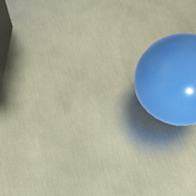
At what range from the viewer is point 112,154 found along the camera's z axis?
0.681ft

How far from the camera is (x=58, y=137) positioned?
209 millimetres

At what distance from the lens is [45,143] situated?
0.206 meters

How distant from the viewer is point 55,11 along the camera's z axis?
0.259 m

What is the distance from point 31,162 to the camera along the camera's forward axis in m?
0.200

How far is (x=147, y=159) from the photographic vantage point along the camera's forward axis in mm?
208

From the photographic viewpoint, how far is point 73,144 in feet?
0.683

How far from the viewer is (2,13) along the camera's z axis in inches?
8.39
